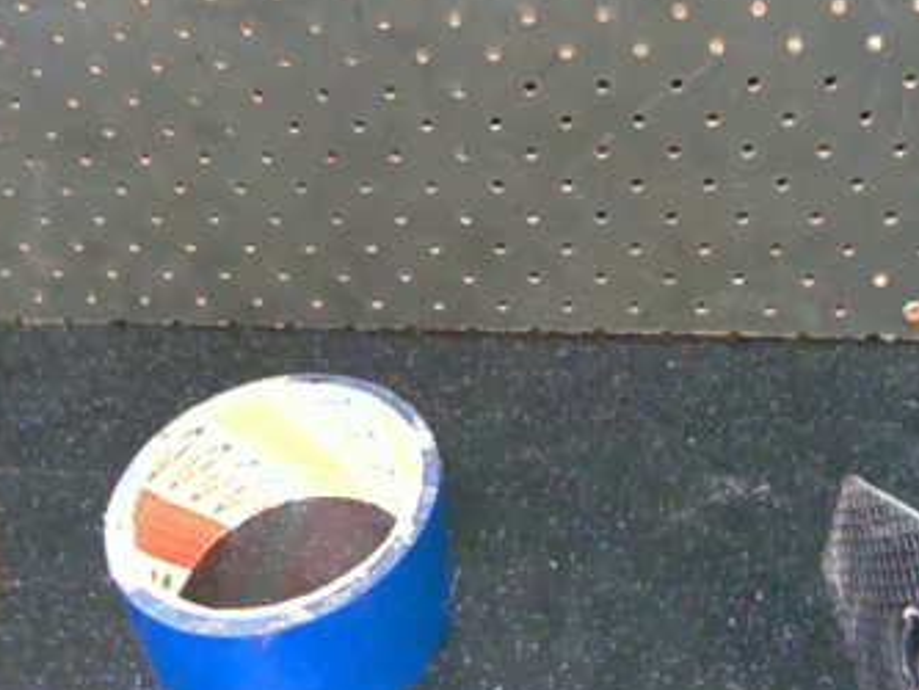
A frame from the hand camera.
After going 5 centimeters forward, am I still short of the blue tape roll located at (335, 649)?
yep
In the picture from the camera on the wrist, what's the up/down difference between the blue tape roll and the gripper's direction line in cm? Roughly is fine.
12 centimeters down
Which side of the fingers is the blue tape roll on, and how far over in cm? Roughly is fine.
2 centimeters to the left
